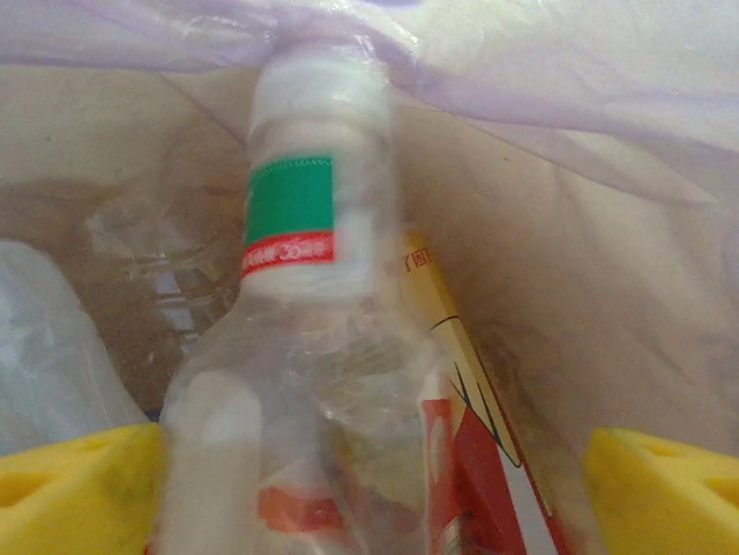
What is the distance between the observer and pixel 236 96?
149 mm

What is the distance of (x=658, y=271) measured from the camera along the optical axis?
0.643 feet

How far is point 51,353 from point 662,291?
225mm

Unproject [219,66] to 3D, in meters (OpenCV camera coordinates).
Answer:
(-0.045, -0.064, 0.137)

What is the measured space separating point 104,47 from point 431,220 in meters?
0.128

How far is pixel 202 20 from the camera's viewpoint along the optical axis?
0.126 m

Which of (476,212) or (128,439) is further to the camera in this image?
(476,212)

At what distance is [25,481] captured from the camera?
66 millimetres

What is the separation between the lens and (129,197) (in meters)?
0.176

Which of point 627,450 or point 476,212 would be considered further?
point 476,212

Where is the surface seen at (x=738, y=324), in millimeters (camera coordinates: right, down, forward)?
(161, 21, 196)

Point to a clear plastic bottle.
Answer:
[313,231]

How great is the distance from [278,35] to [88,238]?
0.111m

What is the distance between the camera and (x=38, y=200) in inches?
6.02

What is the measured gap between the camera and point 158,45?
5.07 inches

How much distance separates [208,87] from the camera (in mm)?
144

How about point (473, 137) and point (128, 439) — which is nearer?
point (128, 439)

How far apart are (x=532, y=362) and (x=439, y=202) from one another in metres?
0.087

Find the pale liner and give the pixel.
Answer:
[554, 81]
